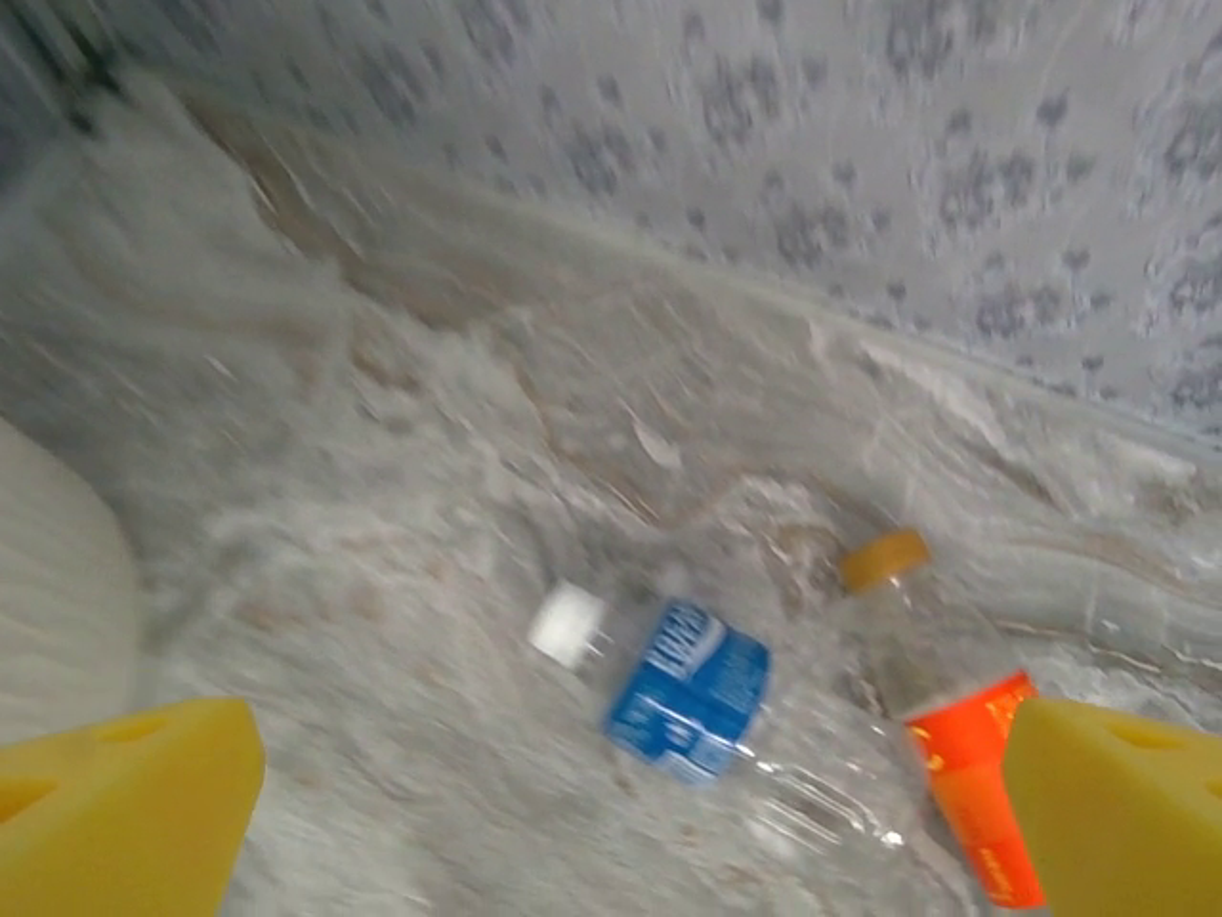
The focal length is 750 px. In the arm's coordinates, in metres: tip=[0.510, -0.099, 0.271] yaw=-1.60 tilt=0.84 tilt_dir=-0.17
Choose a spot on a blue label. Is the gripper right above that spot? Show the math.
Blue label: at (690, 702)
Going straight down, the gripper lands at: (539, 756)
Offset right in the picture ≈ 0.051 m
Offset up in the picture ≈ 0.019 m
Picture right, in the arm's axes = (cos(yaw), sin(yaw)) = (cos(-1.60), sin(-1.60)) = (-0.029, -1.000)
Picture up, in the arm's axes = (-sin(yaw), cos(yaw)) = (1.000, -0.029)
Move = offset right · picture right + offset up · picture up = 0.051 · (-0.029, -1.000) + 0.019 · (1.000, -0.029) = (0.018, -0.052) m
Target = tip + move = (0.510, -0.099) + (0.018, -0.052) = (0.528, -0.151) m
Length of the move = √(0.018² + (-0.052)²) = 0.055 m
Lined up (within 0.02 m)? 0.055 ≥ 0.02, so no
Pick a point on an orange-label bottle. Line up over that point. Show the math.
Orange-label bottle: at (961, 736)
Going straight down, the gripper lands at: (539, 756)
Offset right in the picture ≈ 0.165 m
Offset up in the picture ≈ 0.008 m
Picture right, in the arm's axes = (cos(yaw), sin(yaw)) = (cos(-1.60), sin(-1.60)) = (-0.029, -1.000)
Picture up, in the arm's axes = (-sin(yaw), cos(yaw)) = (1.000, -0.029)
Move = offset right · picture right + offset up · picture up = 0.165 · (-0.029, -1.000) + 0.008 · (1.000, -0.029) = (0.003, -0.165) m
Target = tip + move = (0.510, -0.099) + (0.003, -0.165) = (0.513, -0.264) m
Length of the move = √(0.003² + (-0.165)²) = 0.165 m
Already lined up (within 0.02 m)? 0.165 ≥ 0.02, so no
